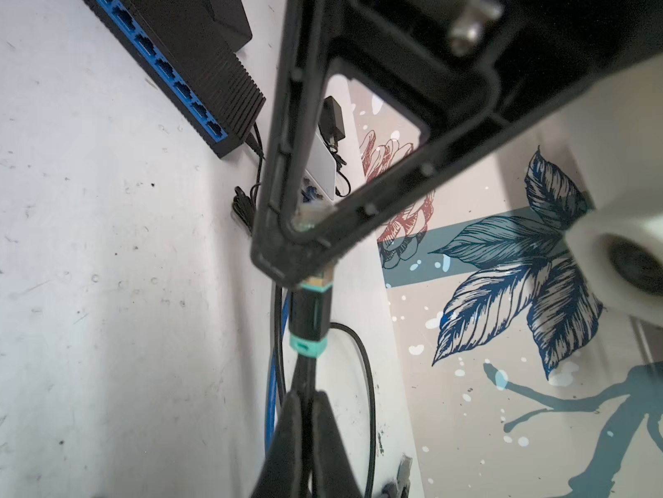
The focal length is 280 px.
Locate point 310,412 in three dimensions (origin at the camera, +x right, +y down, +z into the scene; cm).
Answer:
(-0.7, 4.7, 8.7)

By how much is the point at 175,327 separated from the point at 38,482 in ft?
0.25

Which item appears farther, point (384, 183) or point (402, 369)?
point (402, 369)

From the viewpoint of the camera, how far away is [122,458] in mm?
124

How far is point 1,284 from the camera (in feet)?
0.32

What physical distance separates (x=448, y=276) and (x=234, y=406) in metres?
0.44

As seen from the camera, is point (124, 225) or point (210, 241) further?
point (210, 241)

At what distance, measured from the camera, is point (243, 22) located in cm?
24.2

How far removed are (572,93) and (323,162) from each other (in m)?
0.30

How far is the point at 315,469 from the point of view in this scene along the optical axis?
0.211 feet

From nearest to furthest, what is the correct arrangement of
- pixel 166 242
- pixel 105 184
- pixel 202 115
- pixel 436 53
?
1. pixel 436 53
2. pixel 105 184
3. pixel 166 242
4. pixel 202 115

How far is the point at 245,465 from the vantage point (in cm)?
18.5

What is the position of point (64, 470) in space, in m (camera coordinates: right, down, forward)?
(-0.110, 0.085, 0.106)

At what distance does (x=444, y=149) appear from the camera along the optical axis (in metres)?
0.06

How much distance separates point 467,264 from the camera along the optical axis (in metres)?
0.52

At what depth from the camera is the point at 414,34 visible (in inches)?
2.26

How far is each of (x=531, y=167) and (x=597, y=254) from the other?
47.2cm

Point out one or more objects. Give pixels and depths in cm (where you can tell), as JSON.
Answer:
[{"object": "black cable", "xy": [306, 374]}, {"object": "boot", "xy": [308, 318], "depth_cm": 8.9}]
